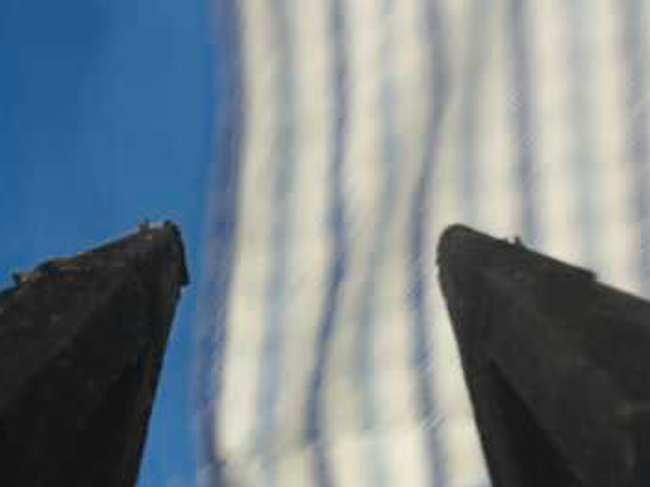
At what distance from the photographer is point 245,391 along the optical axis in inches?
11.57

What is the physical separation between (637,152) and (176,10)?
11.9 centimetres

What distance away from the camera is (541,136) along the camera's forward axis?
290mm

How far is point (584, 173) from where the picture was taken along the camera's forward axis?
0.948ft

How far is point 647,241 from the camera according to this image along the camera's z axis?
11.29 inches

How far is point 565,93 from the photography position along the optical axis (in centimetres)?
29.0

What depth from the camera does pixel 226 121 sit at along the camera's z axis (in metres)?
0.299

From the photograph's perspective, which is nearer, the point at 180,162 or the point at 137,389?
the point at 137,389

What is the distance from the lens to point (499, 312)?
13.0 centimetres

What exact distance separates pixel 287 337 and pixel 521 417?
0.550 ft

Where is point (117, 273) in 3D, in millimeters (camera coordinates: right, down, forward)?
(-22, 3, 129)

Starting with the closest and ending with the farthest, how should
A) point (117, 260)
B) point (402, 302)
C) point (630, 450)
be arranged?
1. point (630, 450)
2. point (117, 260)
3. point (402, 302)

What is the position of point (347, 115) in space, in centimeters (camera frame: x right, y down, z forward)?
(0.5, -3.1, 29.5)

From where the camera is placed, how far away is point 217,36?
300 millimetres

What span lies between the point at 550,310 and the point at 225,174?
19.1 cm

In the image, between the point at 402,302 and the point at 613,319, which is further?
the point at 402,302

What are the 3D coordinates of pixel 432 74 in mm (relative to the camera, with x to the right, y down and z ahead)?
(26, -41, 294)

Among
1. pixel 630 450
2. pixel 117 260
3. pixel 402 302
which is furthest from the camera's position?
pixel 402 302

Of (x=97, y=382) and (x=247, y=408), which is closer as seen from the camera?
(x=97, y=382)

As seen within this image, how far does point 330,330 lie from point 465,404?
0.037 metres

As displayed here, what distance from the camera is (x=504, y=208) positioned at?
0.953 ft

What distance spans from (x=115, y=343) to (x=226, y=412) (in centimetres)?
17.0
